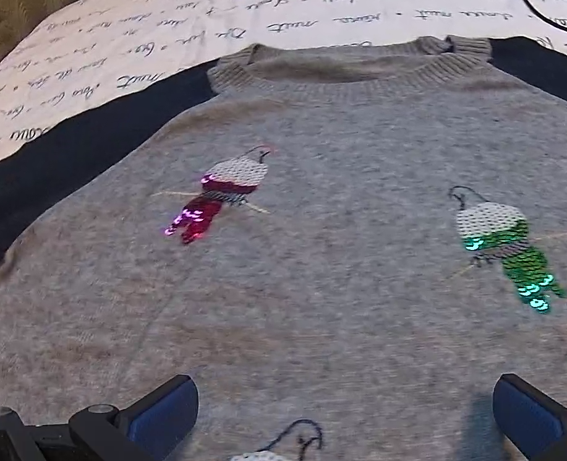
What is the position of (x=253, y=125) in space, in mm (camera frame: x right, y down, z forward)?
(-20, -66, 290)

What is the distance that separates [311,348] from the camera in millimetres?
173

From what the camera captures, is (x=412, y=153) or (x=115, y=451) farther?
(x=412, y=153)

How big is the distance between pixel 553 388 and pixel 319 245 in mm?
117

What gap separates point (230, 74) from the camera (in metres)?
0.33

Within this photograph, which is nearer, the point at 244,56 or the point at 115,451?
the point at 115,451

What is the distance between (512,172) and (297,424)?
16.7 centimetres

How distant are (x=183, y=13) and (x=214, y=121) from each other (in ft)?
0.87

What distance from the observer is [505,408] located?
11.7 centimetres

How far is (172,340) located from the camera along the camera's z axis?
18.5 centimetres

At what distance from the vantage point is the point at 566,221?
19.1cm

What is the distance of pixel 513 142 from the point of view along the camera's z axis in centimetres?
23.8

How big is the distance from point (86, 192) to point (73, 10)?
523mm

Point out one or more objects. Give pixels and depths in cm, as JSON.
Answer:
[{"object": "sweater", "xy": [352, 204], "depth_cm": 22.4}]

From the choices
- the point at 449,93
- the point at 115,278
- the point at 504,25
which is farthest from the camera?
the point at 504,25

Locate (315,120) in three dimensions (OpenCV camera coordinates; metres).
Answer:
(0.019, -0.068, 0.282)

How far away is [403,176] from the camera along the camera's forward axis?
0.23 m

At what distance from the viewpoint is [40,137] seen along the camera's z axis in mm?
346
